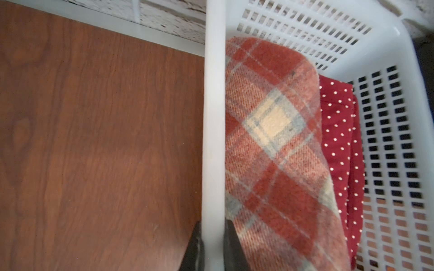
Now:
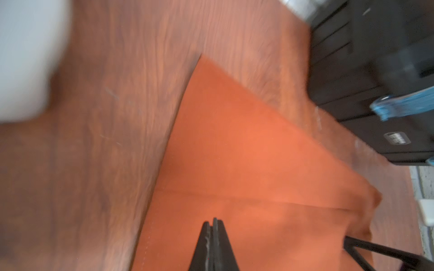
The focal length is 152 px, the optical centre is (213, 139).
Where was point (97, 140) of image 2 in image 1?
out of view
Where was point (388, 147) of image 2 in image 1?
out of view
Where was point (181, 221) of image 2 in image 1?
out of view
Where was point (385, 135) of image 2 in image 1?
out of view
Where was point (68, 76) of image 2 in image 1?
out of view
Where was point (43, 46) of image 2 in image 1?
out of view
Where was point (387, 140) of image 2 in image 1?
out of view
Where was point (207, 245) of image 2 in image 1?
on the gripper
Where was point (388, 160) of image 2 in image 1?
out of view
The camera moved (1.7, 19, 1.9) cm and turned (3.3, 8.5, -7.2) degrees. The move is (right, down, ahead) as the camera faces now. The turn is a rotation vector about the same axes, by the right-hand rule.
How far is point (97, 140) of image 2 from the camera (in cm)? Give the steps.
Same point in image 1: out of view, so can't triangulate
Depth ≈ 12.1 cm
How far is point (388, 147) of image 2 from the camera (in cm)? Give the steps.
Same point in image 1: out of view, so can't triangulate
Depth ≈ 33.0 cm
